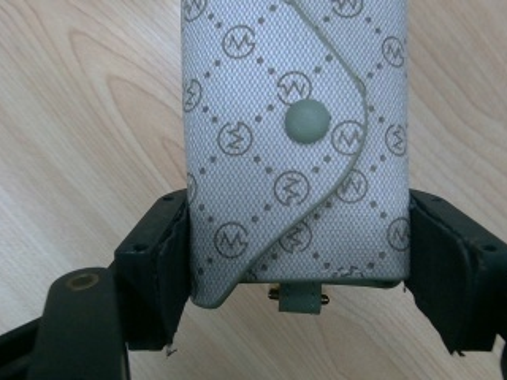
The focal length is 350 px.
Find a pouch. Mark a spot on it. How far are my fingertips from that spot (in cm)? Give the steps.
Where the fingertips would meet: at (295, 216), depth ≈ 11.2 cm
Pouch: at (293, 119), depth ≈ 8.0 cm
Ahead = object depth − fingertip depth = 8.0 − 11.2 = -3.2 cm
Right of the fingertips ≈ -0.3 cm
Down from the fingertips ≈ -2.5 cm
Total distance = √(ahead² + right² + down²) = √((-3.2)² + (-0.3)² + (-2.5)²) = 4.1 cm
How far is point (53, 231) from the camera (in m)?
0.159
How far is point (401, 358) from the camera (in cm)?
16.3
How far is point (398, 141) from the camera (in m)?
0.084
